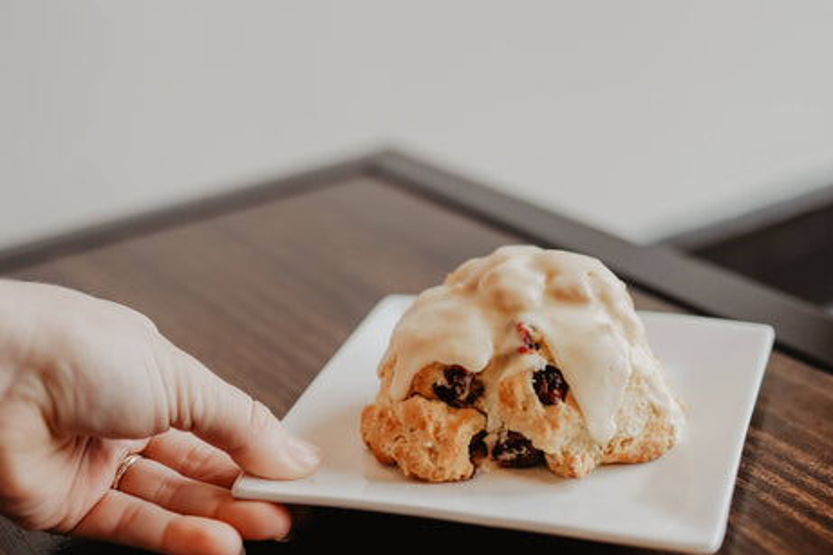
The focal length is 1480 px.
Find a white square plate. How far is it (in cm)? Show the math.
Pixel: (542, 494)
Endpoints: (239, 479), (745, 436)
Span in pixels = √((745 − 239)² + (479 − 436)²) = 508 px
Real span ≈ 16.4 cm
Distance = focal length × real span ÷ span in pixels = 1480 × 16.4 ÷ 508 = 47.8 cm
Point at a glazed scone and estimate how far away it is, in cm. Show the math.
Pixel: (521, 371)
Endpoints: (380, 385), (655, 360)
Span in pixels = √((655 − 380)² + (385 − 360)²) = 276 px
Real span ≈ 9.1 cm
Distance = focal length × real span ÷ span in pixels = 1480 × 9.1 ÷ 276 = 48.8 cm
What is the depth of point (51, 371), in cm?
45.8
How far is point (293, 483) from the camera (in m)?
0.48
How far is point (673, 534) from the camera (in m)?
0.44
